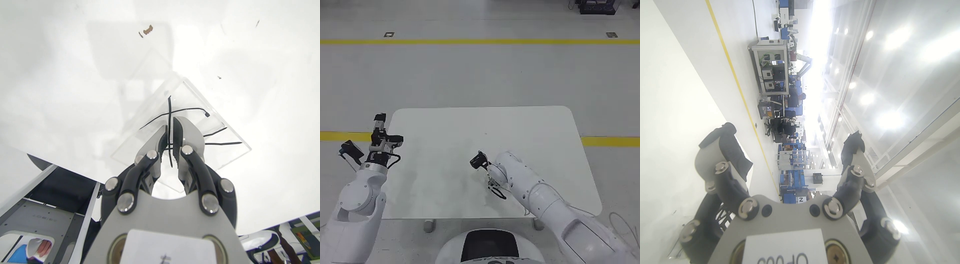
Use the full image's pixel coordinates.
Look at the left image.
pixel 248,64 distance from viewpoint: 0.107 meters
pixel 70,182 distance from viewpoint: 0.486 meters
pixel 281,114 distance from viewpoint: 0.136 meters
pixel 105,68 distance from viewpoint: 0.104 meters
